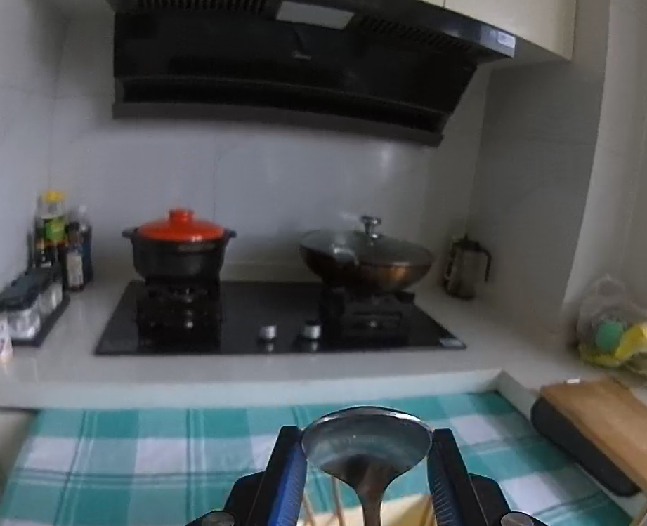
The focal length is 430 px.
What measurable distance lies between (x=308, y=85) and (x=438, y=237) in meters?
0.630

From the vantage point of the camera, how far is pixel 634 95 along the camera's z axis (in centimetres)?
82.2

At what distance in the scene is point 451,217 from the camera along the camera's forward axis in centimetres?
133.7

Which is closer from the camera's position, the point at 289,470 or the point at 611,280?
the point at 289,470

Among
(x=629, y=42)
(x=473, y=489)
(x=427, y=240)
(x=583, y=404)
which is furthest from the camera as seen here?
(x=427, y=240)

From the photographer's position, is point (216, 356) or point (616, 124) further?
point (616, 124)

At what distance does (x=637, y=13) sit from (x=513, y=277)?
0.839m

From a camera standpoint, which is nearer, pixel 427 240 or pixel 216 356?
pixel 216 356

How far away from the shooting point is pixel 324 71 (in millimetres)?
988

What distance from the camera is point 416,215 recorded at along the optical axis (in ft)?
4.290

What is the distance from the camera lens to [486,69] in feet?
4.010

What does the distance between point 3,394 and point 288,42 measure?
0.916 metres

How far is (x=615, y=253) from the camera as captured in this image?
92.1 cm

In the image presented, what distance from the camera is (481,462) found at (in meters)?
0.591

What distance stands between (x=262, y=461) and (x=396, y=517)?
0.263 meters

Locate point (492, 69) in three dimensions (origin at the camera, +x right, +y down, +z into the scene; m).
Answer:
(0.514, -0.637, 1.220)

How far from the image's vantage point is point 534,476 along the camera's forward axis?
0.555m

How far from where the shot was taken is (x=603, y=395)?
67.6cm

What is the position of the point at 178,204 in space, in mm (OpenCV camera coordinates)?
(-395, -166, 1133)

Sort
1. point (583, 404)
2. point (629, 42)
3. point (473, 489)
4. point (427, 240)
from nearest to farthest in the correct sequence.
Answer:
point (473, 489) → point (583, 404) → point (629, 42) → point (427, 240)

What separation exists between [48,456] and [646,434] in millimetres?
958

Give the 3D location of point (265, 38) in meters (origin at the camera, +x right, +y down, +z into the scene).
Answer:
(-0.142, -0.520, 0.902)

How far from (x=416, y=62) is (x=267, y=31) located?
371 mm
